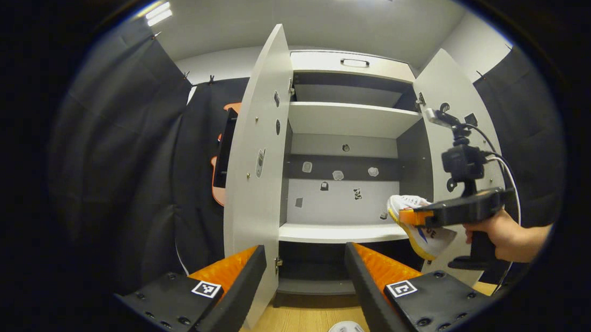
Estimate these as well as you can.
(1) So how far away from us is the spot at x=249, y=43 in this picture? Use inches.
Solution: 77.9
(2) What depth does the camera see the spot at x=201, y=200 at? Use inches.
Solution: 37.0
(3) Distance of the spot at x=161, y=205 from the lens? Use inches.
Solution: 28.6
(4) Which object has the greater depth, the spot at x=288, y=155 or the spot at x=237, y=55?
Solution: spot at x=237, y=55
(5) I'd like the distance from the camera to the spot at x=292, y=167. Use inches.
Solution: 30.4
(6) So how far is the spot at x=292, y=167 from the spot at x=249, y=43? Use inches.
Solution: 103.8
